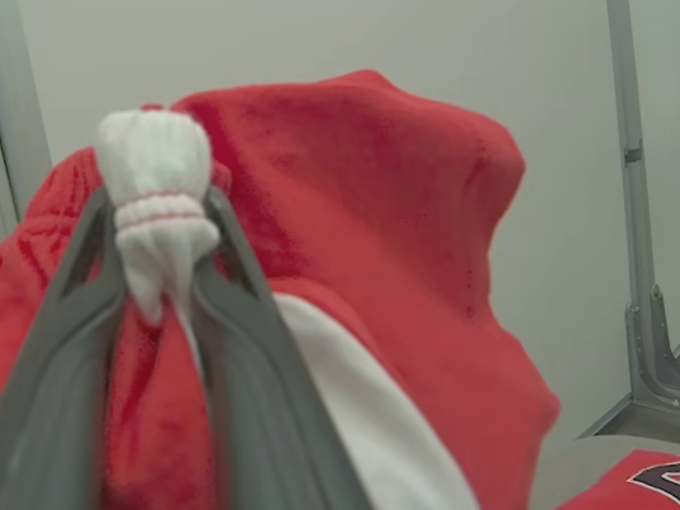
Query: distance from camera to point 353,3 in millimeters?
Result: 645
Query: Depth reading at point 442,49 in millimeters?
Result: 757
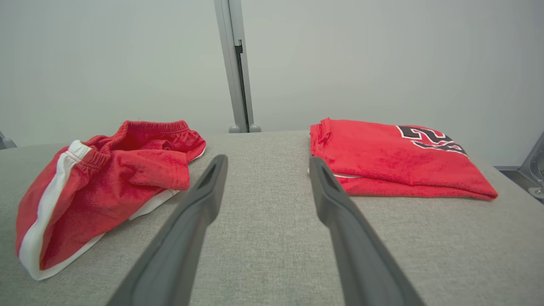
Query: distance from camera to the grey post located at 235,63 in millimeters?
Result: 596
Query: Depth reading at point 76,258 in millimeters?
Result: 189
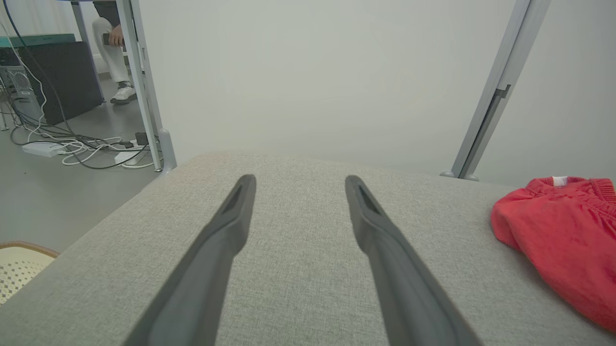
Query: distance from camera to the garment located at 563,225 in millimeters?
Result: 216
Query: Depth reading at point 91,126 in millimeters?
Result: 1426
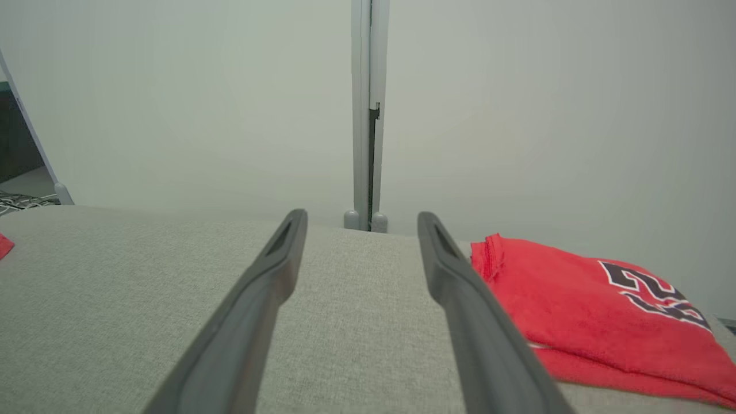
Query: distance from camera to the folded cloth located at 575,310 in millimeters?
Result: 235
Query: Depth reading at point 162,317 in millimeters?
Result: 249
